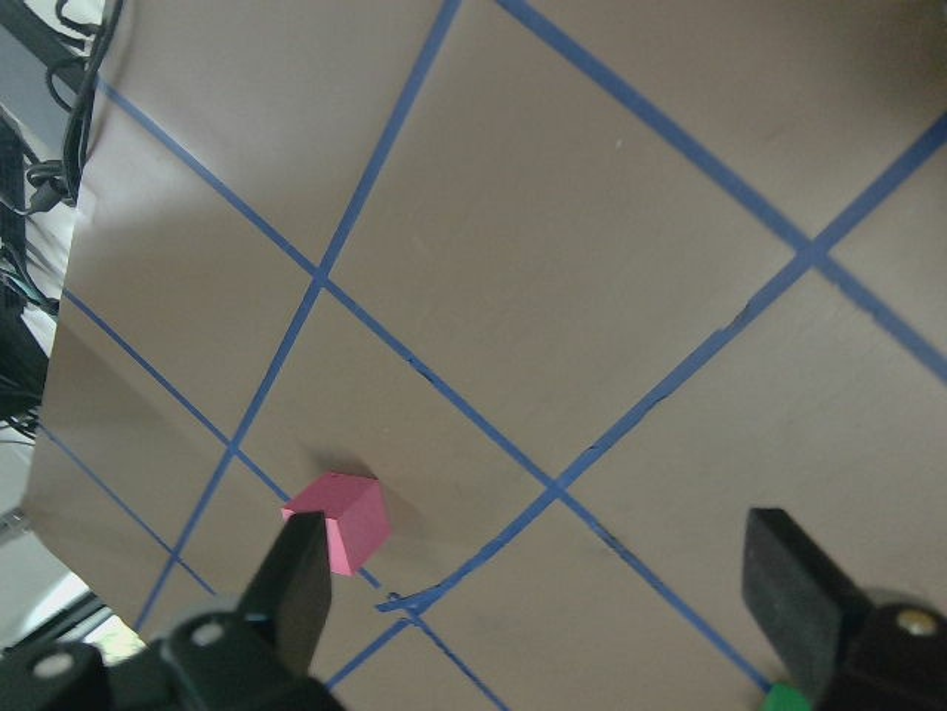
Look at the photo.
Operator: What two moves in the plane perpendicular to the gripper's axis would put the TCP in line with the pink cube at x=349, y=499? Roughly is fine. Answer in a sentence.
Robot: Go 13 cm left and 16 cm down.
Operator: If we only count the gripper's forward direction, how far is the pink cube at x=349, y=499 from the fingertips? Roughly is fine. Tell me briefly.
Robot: Approx. 37 cm.
